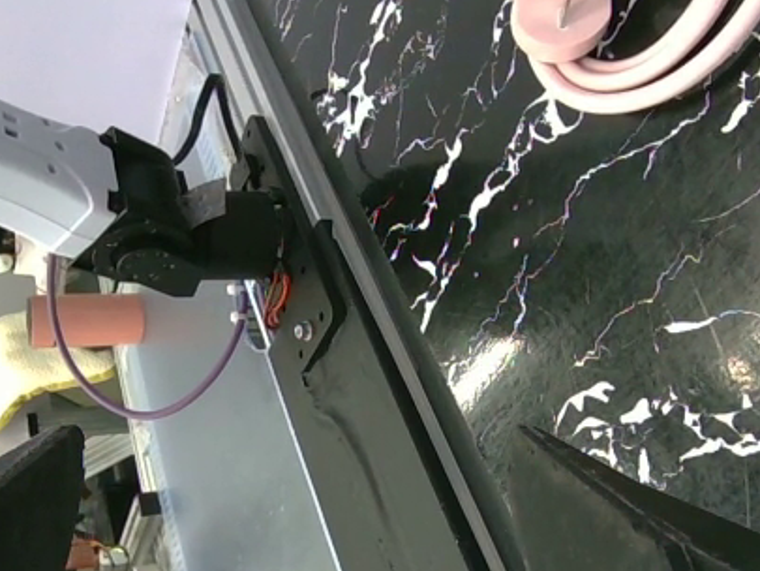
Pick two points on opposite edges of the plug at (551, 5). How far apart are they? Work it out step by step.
Physical span ≈ 3.4 cm
Edges: (513, 5), (610, 5)
Span in pixels = 610 − 513 = 97 px
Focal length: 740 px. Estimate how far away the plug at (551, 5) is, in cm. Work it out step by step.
Distance from the camera = focal length × physical span / span in pixels = 740 × 3.4 / 97 = 25.9 cm
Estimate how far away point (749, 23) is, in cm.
22.6
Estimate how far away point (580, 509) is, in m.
0.109
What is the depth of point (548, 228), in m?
0.308
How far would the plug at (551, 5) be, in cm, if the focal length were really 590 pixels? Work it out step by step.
Distance from the camera = focal length × physical span / span in pixels = 590 × 3.4 / 97 = 20.7 cm
